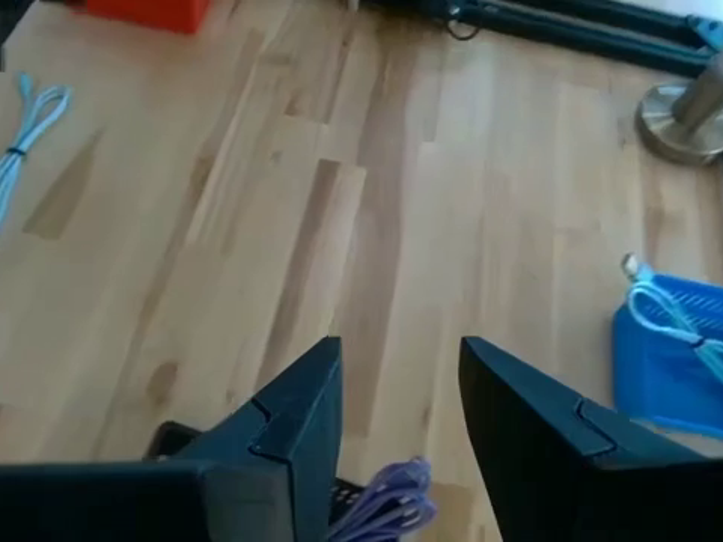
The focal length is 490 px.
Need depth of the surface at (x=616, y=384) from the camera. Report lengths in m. 0.391 metres
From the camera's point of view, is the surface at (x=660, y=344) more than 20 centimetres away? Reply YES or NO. YES
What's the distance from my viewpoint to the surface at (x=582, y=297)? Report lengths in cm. 42.4 centimetres
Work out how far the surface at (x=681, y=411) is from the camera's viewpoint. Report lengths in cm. 38.8 centimetres
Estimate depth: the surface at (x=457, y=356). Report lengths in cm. 39.0 centimetres
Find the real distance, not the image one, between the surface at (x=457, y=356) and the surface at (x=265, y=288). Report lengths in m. 0.163 metres
